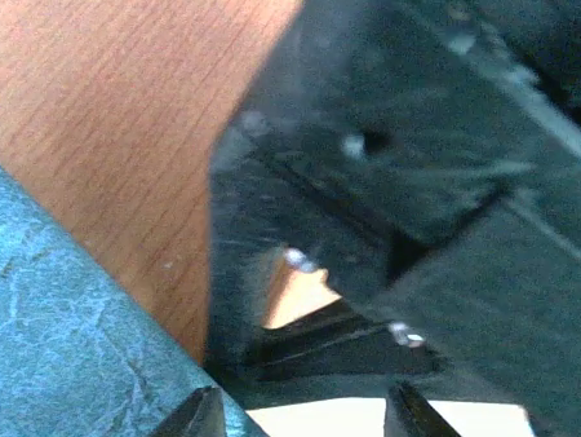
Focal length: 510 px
Operator: Give me the depth of point <136, 93>. Report lengths in inches. Roughly is fine. Tell me briefly.
Robot: Point <136, 93> lies at roughly 6 in from the camera.
Operator: Measure how far point <136, 93> and point <20, 433> are from each other. Report lengths in inches. Roughly is fine. Tell me briefly.
Robot: Measured point to point, point <136, 93> and point <20, 433> are 4 in apart.
Operator: From this vantage point, how far off is point <84, 17> in inches? Roughly is fine. Tell me briefly.
Robot: The distance between the lens and point <84, 17> is 6 in.
Operator: What is the distance between the camera and point <203, 190> in inches? Roughly is fine. Tell me briefly.
Robot: Point <203, 190> lies at roughly 6 in from the camera.
Operator: Identify the one closer to the camera: point <20, 433> or point <125, 208>. Tell me briefly.
Robot: Of point <20, 433> and point <125, 208>, the camera is closer to point <20, 433>.
